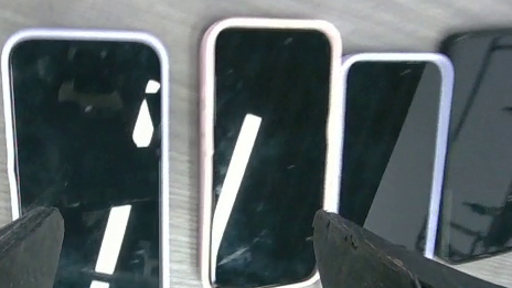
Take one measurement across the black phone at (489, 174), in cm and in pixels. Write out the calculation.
Physical size ≈ 15.0 cm
Endpoints: (487, 256), (493, 30)
Size in the image = √((493 − 487)² + (256 − 30)²) = 226 px
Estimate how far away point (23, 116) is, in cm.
19.6
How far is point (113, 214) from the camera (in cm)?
21.6
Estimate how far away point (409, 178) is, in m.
0.26
